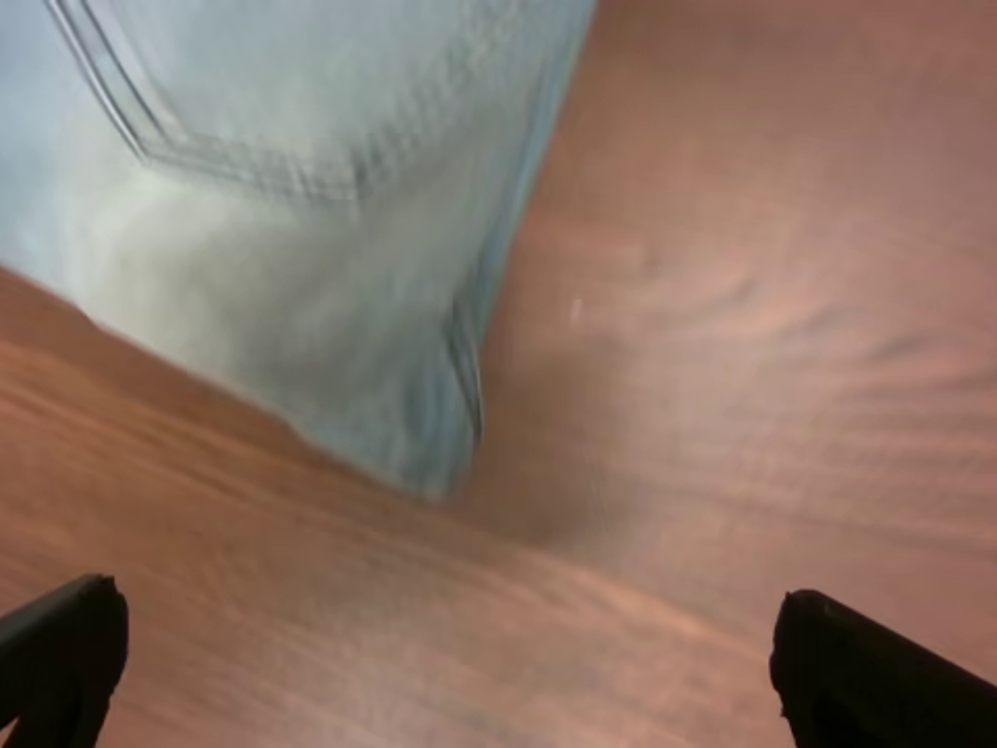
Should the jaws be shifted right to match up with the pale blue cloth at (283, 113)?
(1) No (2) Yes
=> 1
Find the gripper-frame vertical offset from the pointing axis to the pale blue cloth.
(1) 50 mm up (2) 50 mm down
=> 1
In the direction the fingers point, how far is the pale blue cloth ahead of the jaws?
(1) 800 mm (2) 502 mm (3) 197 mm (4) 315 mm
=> 3
